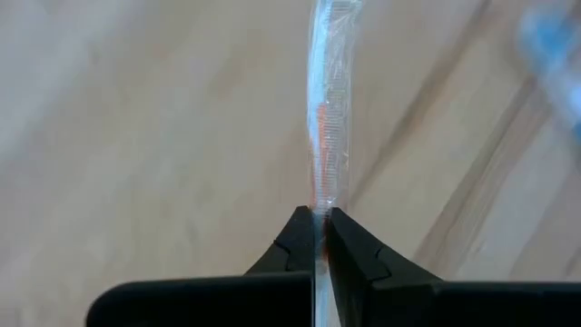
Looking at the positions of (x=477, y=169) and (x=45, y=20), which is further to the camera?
(x=45, y=20)

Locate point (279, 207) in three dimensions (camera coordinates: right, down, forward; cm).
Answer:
(-0.8, 2.4, 17.0)

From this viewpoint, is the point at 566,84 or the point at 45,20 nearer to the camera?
the point at 566,84

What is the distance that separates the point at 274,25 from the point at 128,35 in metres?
0.096

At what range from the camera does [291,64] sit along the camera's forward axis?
0.182 metres

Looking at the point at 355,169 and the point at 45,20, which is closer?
the point at 355,169

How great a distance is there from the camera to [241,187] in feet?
0.566

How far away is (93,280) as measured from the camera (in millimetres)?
167

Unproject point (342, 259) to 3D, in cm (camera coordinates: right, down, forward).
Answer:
(1.3, 2.4, 7.8)

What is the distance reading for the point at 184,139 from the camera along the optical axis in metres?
0.178

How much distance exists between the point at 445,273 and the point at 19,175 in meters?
0.258

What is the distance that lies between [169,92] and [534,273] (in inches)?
9.27

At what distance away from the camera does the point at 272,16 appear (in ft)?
0.615

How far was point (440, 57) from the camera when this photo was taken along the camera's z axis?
0.588ft

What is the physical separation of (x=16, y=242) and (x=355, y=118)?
214mm

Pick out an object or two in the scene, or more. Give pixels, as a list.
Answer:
- wrapped pink toothbrush [328, 136]

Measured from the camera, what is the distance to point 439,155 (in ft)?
0.560

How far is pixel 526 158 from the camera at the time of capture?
0.168 m
